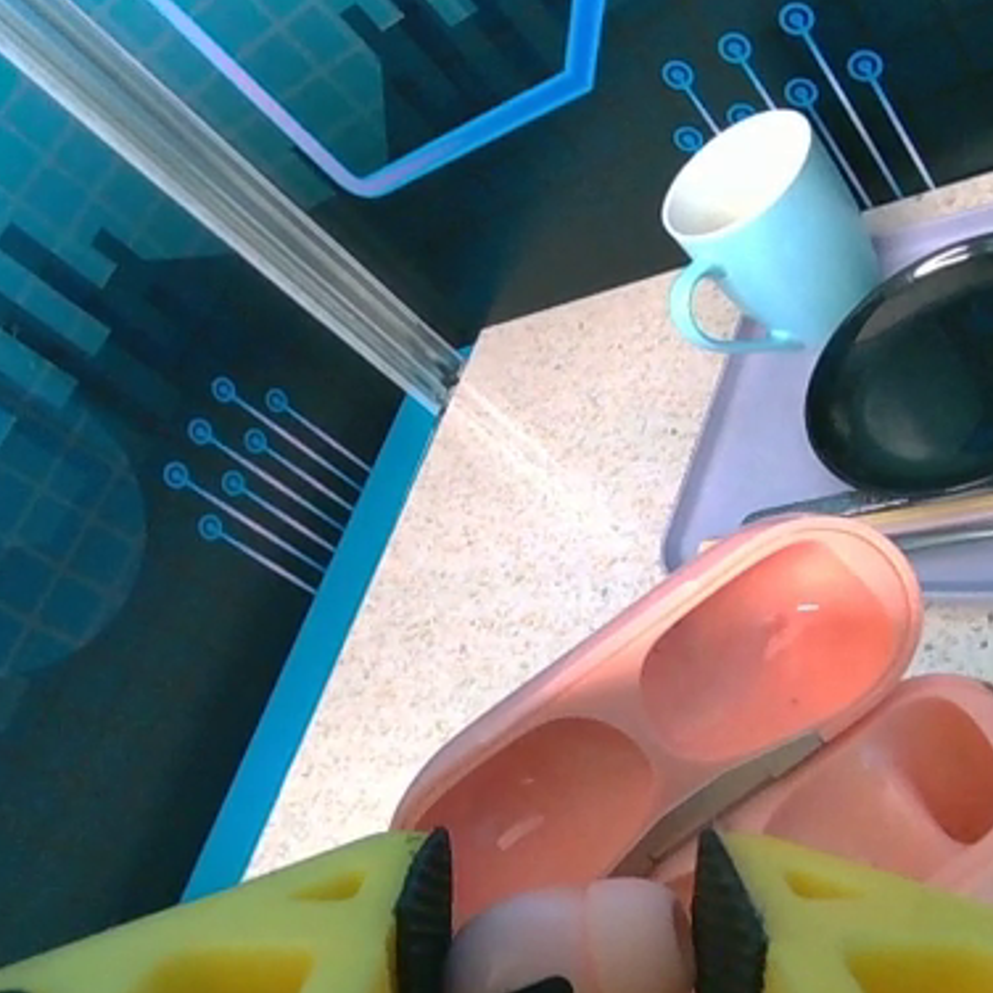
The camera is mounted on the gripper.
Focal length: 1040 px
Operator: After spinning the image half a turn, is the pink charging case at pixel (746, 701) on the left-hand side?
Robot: yes
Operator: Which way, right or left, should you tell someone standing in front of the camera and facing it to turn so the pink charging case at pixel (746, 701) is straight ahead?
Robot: left
